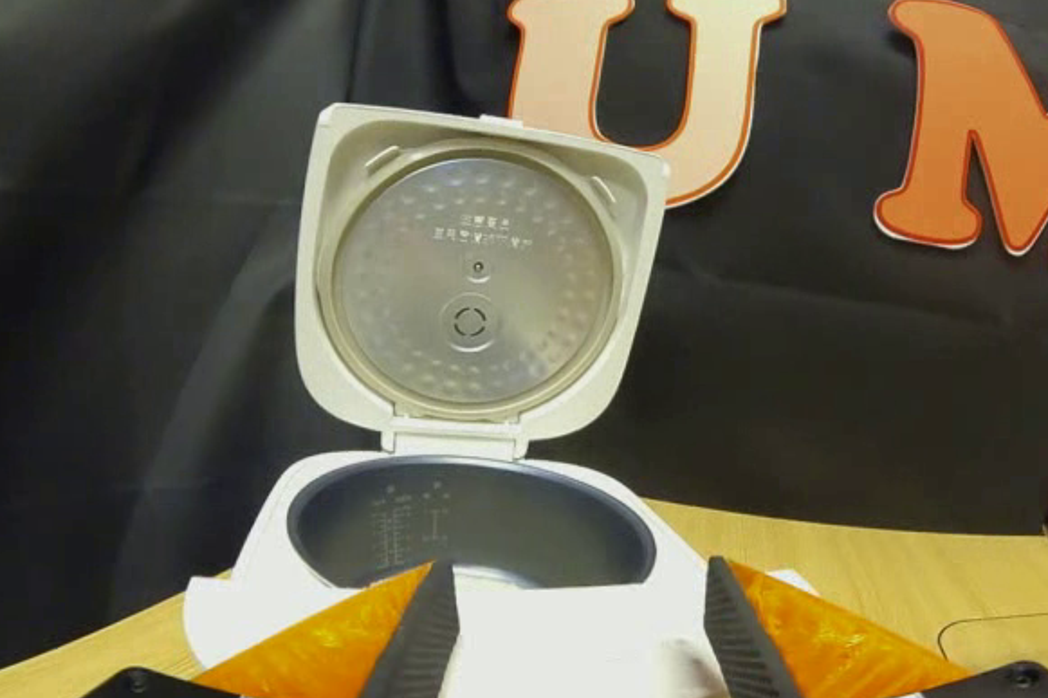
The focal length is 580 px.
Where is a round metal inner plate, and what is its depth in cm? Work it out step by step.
Position in the image: (477, 266)
Endpoints: (335, 310), (613, 252)
Size in the image = √((613 - 335)² + (310 - 252)²) = 284 px
Real size ≈ 19.3 cm
Distance from the camera = focal length × real size / size in the image = 580 × 19.3 / 284 = 39.4 cm
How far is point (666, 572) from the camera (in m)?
0.260
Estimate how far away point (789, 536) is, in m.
0.614
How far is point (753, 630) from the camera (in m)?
0.105
